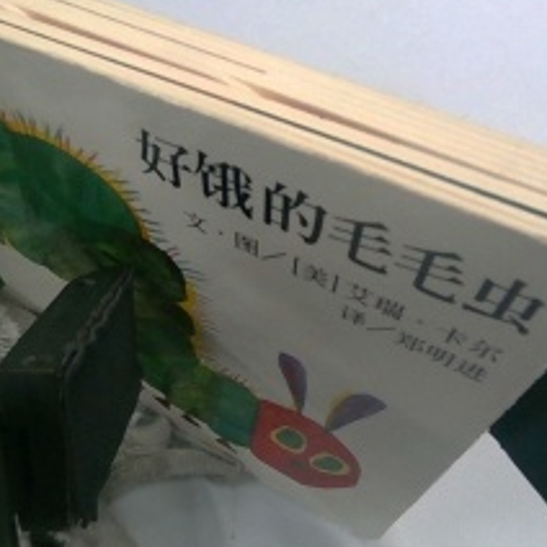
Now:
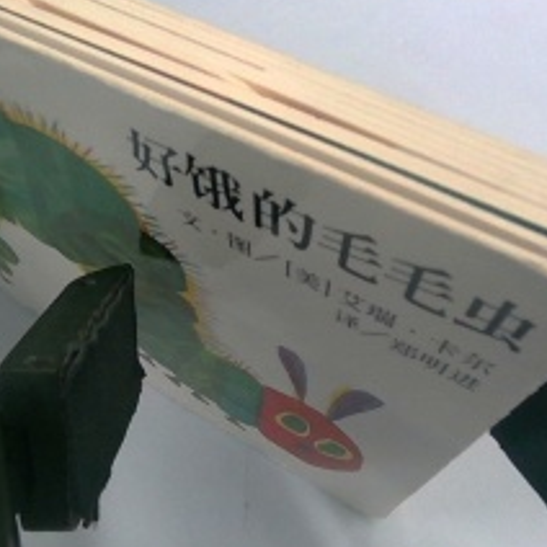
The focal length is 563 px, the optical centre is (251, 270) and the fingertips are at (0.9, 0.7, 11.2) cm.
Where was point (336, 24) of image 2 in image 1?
[335, 26]
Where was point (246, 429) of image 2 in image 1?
[237, 451]
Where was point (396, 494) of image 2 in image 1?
[393, 508]
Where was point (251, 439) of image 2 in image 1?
[242, 462]
